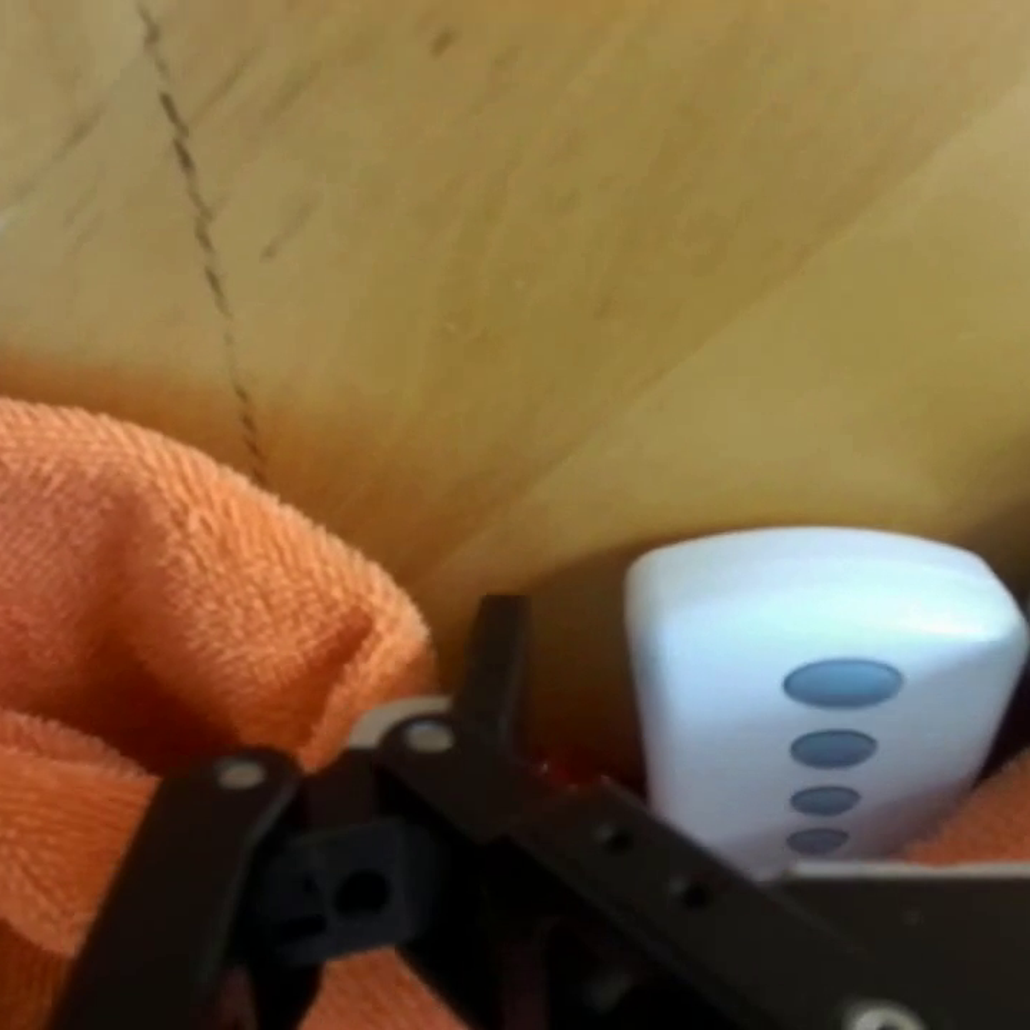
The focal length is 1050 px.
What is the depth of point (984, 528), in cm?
17.4
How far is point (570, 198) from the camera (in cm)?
14.1
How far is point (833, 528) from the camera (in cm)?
17.2
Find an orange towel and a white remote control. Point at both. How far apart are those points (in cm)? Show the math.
Orange towel: at (29, 587), depth ≈ 15.8 cm
White remote control: at (826, 678), depth ≈ 15.4 cm
Gap across the image ≈ 12.0 cm
Depth gap = 15.8 - 15.4 = 0.4 cm
Straight-line distance = √(gap across the image² + depth gap²) = √(12.0² + 0.4²) = 12.0 cm
